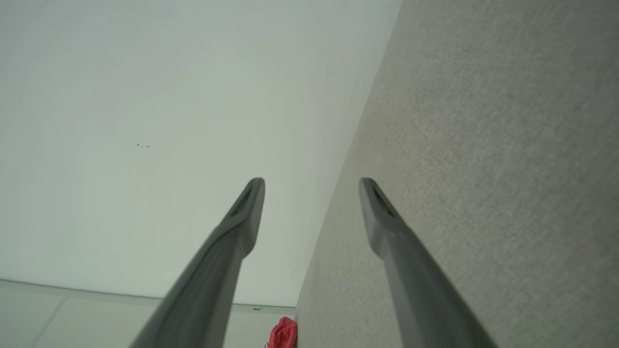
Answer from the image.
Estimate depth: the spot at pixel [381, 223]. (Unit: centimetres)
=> The camera is 8.2 centimeters from the spot at pixel [381, 223].
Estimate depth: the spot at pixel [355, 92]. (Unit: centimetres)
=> The camera is 59.8 centimeters from the spot at pixel [355, 92].
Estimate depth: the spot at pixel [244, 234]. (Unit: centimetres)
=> The camera is 8.4 centimeters from the spot at pixel [244, 234].
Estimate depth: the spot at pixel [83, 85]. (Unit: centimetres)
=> The camera is 56.5 centimeters from the spot at pixel [83, 85].
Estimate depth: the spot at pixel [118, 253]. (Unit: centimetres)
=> The camera is 87.3 centimeters from the spot at pixel [118, 253].
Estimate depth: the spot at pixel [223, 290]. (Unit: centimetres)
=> The camera is 6.6 centimeters from the spot at pixel [223, 290].
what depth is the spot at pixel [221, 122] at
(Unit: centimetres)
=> Its depth is about 62.7 centimeters.
